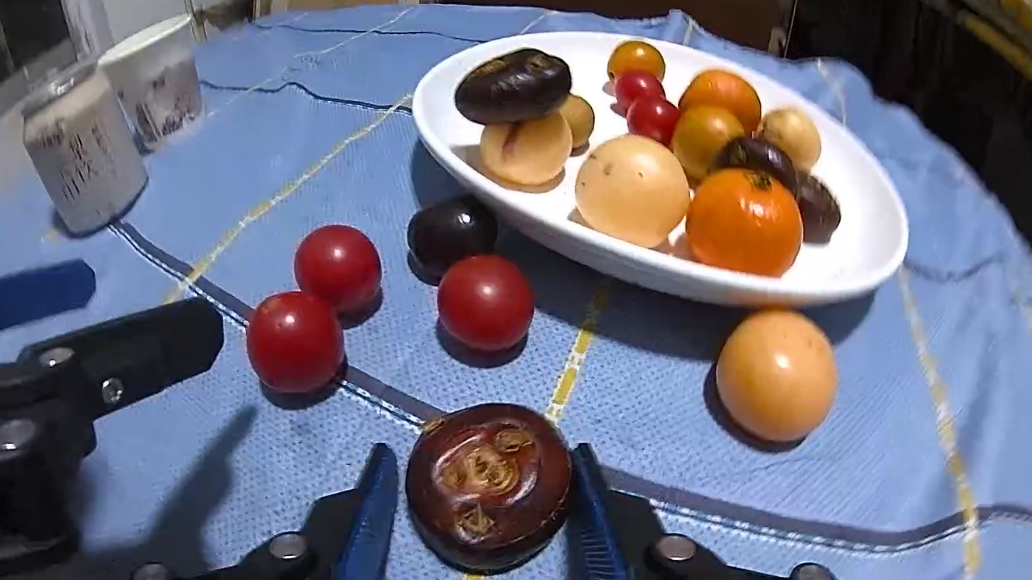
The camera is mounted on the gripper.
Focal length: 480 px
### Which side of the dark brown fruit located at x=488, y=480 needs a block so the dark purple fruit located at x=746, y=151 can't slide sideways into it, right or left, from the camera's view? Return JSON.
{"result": "right"}

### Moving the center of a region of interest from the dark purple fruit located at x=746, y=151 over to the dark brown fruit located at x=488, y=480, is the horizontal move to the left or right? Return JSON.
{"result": "left"}

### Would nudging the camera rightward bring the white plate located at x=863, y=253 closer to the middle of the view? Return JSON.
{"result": "yes"}

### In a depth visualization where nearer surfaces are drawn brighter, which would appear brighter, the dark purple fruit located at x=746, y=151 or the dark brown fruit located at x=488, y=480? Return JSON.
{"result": "the dark brown fruit"}

